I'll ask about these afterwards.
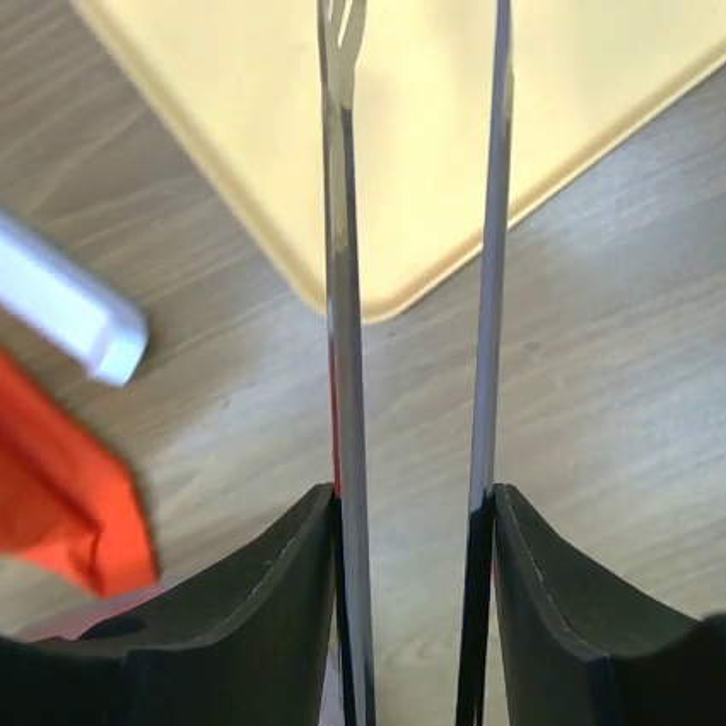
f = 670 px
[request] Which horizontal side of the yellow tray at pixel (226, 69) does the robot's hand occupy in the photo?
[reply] right
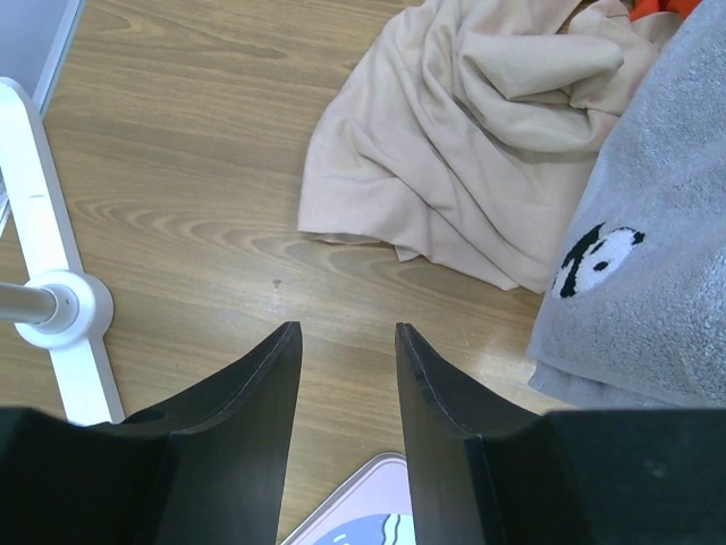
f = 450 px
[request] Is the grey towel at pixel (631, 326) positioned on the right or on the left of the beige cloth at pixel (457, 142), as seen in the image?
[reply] right
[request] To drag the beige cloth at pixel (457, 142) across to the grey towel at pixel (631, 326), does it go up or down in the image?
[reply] down
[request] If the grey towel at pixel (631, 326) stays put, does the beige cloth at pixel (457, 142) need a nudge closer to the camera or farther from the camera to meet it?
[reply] closer
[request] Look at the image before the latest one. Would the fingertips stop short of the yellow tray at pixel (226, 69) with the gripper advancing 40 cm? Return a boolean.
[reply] false
